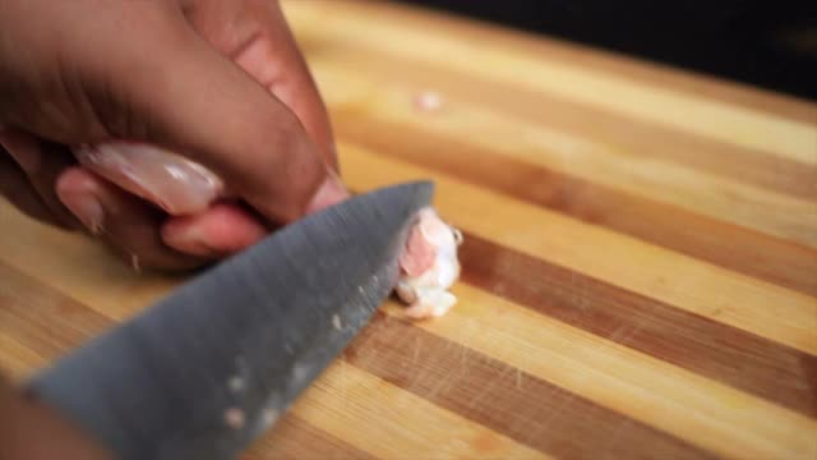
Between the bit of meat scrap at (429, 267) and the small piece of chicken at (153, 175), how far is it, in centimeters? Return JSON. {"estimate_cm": 7}
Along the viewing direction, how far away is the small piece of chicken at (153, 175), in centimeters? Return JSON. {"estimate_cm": 29}
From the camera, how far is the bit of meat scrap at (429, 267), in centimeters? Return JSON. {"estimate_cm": 31}
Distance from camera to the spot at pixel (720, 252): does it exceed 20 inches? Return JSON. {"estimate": false}
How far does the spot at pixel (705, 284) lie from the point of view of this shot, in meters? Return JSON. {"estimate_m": 0.32}
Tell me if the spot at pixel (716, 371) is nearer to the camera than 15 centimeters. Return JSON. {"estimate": false}
